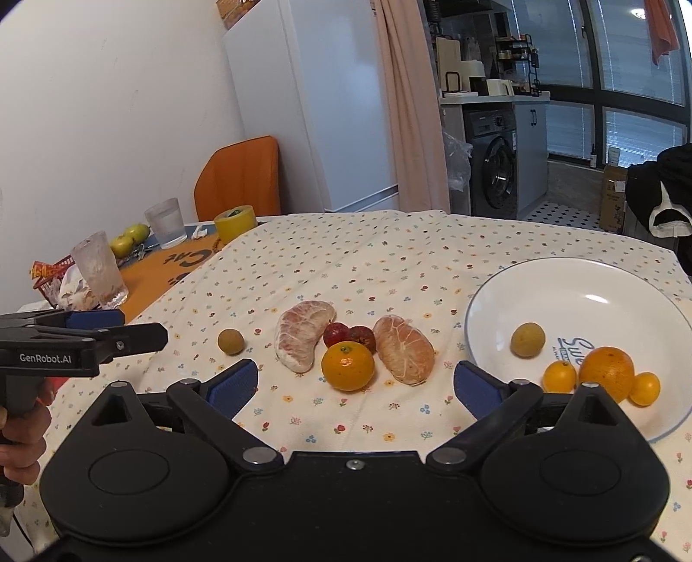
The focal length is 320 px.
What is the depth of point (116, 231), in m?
1.024
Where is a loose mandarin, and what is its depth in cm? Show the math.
Location: (348, 365)
Edge pixels: (322, 372), (374, 361)
Span in the image = sqrt((374 - 322)^2 + (372 - 361)^2) = 53 px
Physical span: about 3.9 cm
Distance from the camera = focal length * physical span / span in the image = 320 * 3.9 / 53 = 23.5 cm
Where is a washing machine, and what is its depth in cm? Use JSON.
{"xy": [497, 169], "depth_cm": 163.4}
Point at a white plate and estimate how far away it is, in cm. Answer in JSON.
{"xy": [606, 281], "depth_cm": 23.6}
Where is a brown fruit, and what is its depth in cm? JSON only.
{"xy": [527, 340], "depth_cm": 21.3}
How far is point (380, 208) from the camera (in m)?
1.200
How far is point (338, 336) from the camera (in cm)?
27.3
